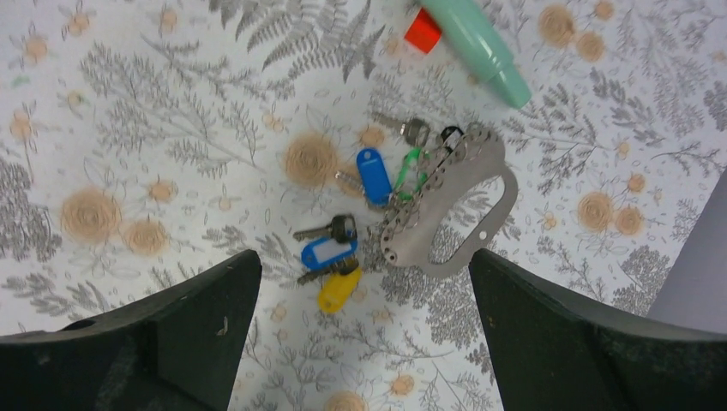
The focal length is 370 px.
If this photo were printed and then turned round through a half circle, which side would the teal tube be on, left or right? left
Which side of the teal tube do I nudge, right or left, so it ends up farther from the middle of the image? left
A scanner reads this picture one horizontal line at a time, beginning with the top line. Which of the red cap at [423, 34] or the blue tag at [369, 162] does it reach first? the red cap
